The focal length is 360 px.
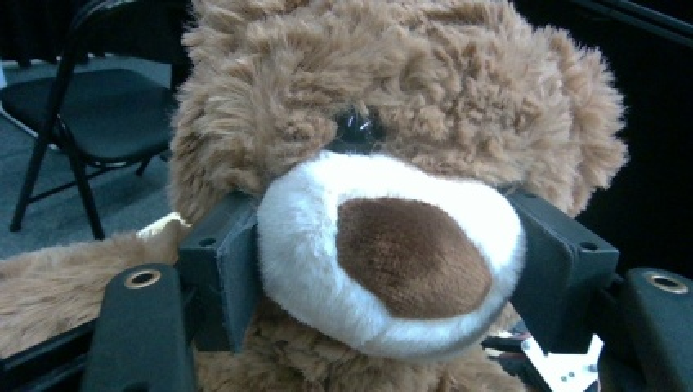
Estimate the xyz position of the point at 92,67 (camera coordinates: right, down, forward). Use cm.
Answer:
(-126.1, -64.0, 174.6)

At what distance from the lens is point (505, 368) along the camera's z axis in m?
0.35

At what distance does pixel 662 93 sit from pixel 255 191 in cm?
108.8

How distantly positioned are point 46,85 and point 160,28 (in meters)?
0.42

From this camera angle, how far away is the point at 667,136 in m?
0.86

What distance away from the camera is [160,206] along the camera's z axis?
126.7 cm

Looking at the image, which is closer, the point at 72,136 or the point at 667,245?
the point at 72,136

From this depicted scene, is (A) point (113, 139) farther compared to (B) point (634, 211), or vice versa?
(B) point (634, 211)

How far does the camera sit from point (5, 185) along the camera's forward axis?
3.725 ft

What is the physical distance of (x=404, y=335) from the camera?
8.2 cm

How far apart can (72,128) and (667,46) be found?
1.32 m

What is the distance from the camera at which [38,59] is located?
66.14 inches

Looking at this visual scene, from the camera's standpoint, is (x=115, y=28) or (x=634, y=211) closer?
(x=115, y=28)

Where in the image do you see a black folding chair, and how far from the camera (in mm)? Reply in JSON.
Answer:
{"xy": [90, 123], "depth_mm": 812}

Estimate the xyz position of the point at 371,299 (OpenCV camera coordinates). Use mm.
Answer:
(6, 23, 80)

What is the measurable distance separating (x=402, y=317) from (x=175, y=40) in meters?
0.84

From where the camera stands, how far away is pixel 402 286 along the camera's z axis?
0.259 ft

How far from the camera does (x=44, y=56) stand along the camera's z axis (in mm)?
1695
